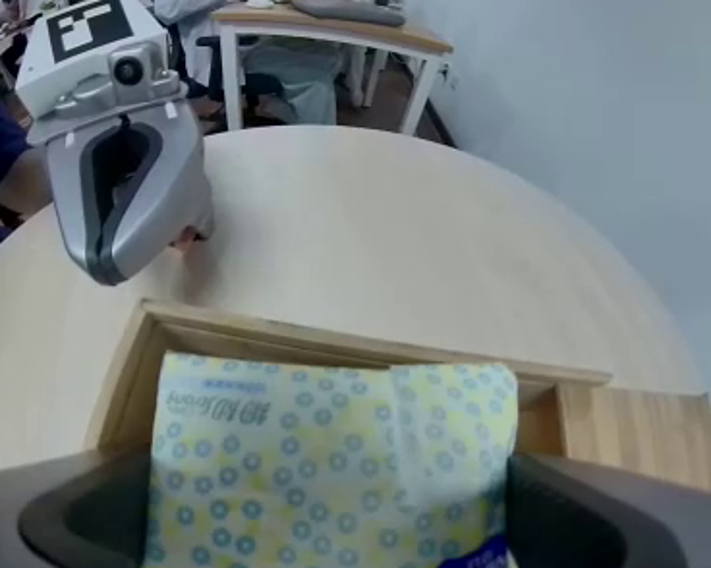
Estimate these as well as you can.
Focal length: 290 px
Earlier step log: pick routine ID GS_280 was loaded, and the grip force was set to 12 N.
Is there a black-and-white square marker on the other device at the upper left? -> Yes, there is.
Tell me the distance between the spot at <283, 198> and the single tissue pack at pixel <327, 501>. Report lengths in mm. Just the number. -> 240
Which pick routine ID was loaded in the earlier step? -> GS_280
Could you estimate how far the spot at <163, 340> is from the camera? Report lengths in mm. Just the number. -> 104
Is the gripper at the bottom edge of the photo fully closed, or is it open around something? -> Open, around a patterned packet
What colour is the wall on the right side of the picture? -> The wall is a pale bluish white.
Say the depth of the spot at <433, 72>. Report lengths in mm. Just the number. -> 889
